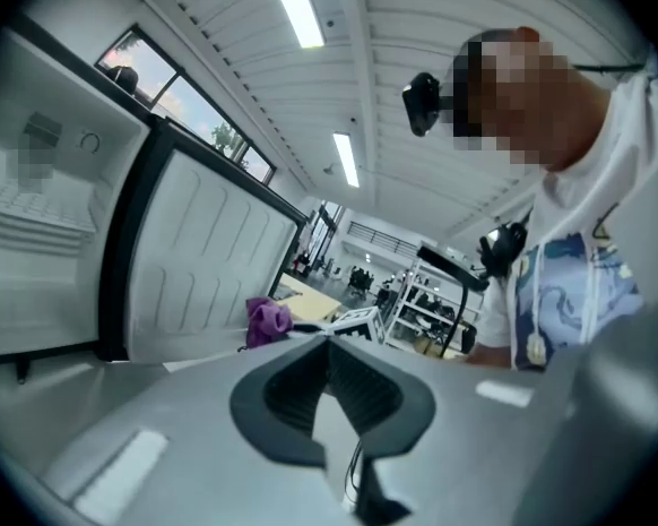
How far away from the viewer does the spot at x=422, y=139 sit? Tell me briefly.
Its depth is about 60.7 in.

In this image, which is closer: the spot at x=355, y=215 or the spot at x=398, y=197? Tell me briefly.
The closer one is the spot at x=398, y=197.

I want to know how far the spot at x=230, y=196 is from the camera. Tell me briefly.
It's 10.0 in away.

